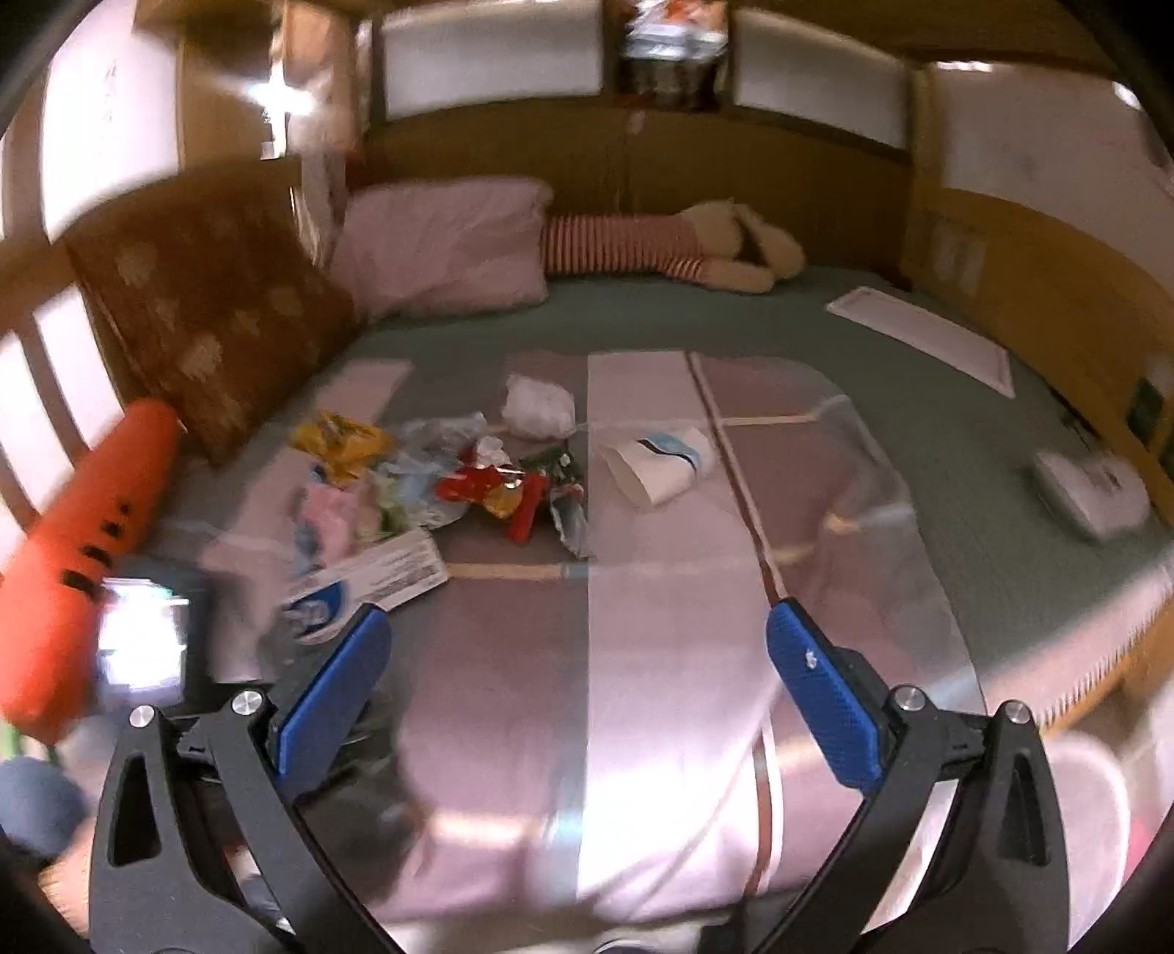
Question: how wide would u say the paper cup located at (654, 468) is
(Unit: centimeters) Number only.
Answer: 9.5

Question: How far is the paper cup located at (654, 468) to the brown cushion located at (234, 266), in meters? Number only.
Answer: 0.704

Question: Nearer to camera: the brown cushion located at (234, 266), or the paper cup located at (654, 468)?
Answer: paper cup

